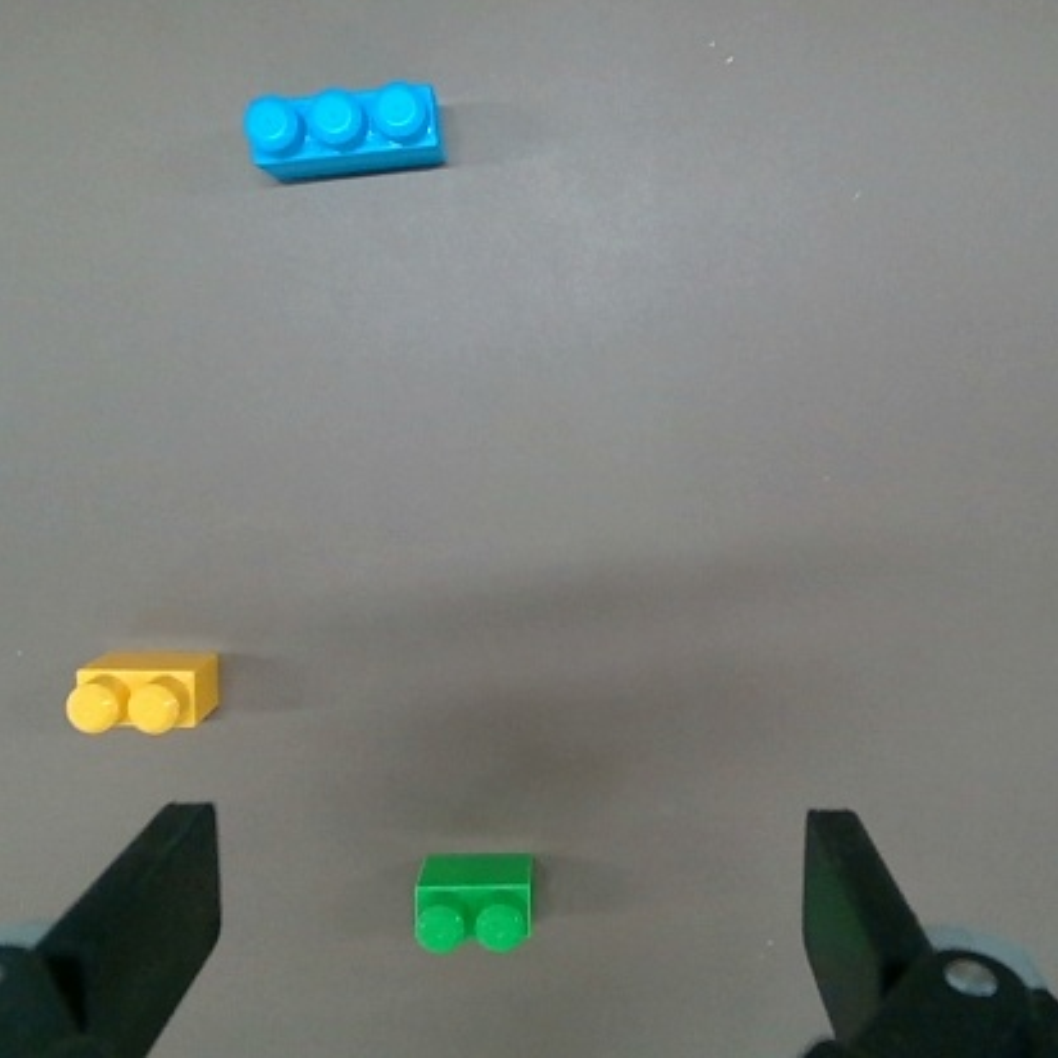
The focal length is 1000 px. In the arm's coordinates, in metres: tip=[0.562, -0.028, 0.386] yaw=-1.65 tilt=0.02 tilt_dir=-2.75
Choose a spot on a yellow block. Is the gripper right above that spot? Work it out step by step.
Yellow block: pixel (149, 695)
Going straight down, the gripper lands at: (556, 492)
Error right in the picture ≈ -0.210 m
Error up in the picture ≈ -0.093 m
Picture right, in the arm's axes = (cos(yaw), sin(yaw)) = (cos(-1.65), sin(-1.65)) = (-0.079, -0.997)
Picture up, in the arm's axes = (-sin(yaw), cos(yaw)) = (0.997, -0.079)
Move = error right · picture right + error up · picture up = -0.210 · (-0.079, -0.997) + (-0.093) · (0.997, -0.079) = (-0.076, 0.217) m
Target = tip + move = (0.562, -0.028) + (-0.076, 0.217) = (0.486, 0.189) m
Distance to move = √((-0.076)² + 0.217²) = 0.230 m
Lined up (within 0.02 m)? 0.230 ≥ 0.02, so no
